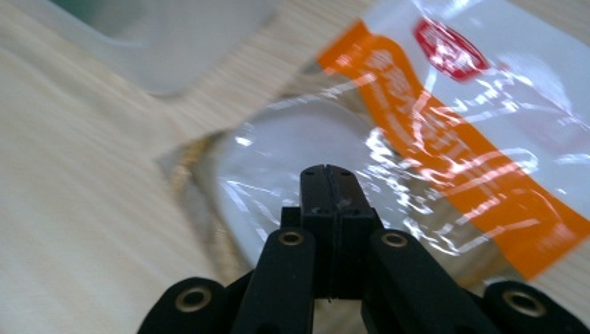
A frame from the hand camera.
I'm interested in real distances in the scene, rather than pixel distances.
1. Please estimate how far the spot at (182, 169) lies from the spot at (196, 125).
3.2 centimetres
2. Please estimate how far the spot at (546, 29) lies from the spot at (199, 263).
28.6 centimetres
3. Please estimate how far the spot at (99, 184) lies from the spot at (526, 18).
31.6 centimetres
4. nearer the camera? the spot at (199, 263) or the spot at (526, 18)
the spot at (199, 263)
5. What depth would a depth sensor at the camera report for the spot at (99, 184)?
17.3 centimetres
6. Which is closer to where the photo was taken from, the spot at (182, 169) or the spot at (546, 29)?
the spot at (182, 169)
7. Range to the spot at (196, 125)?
19.6 centimetres
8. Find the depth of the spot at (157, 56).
16.0 centimetres
